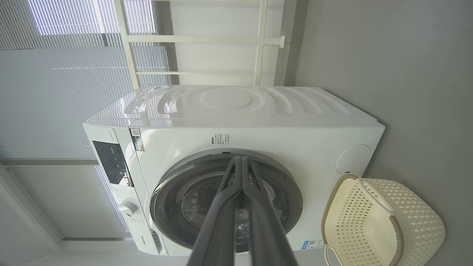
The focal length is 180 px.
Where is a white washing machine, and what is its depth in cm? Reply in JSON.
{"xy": [168, 136], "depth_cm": 44.0}
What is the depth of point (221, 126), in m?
0.443
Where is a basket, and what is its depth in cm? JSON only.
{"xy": [383, 228], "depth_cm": 51.0}
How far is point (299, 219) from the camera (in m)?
0.636
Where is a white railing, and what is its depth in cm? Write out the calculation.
Pixel: (260, 41)
Opposite edges: (122, 44), (283, 44)
Span in pixels = 283 − 122 = 161 px
Actual span ≈ 88.9 cm
Distance = focal length × actual span / span in pixels = 180 × 88.9 / 161 = 99.4 cm
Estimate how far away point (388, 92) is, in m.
0.489
